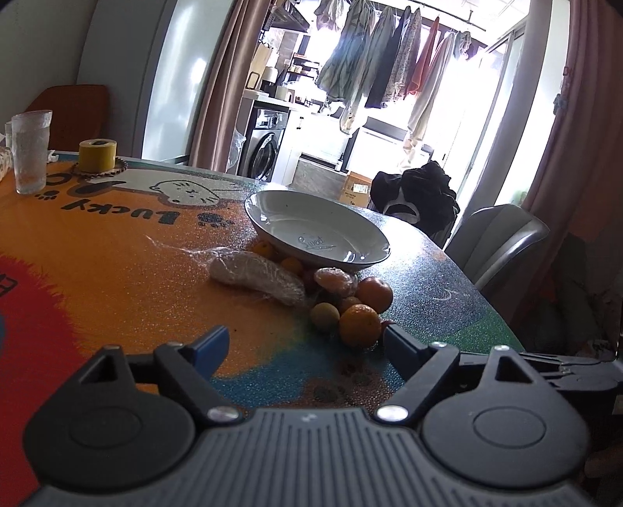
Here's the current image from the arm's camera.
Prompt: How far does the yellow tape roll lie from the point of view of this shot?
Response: 39.9 centimetres

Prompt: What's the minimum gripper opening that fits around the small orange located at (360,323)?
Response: 3.7 centimetres

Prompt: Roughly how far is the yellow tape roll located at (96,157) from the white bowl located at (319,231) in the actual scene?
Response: 42.7 centimetres

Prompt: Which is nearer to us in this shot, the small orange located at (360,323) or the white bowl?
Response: The small orange

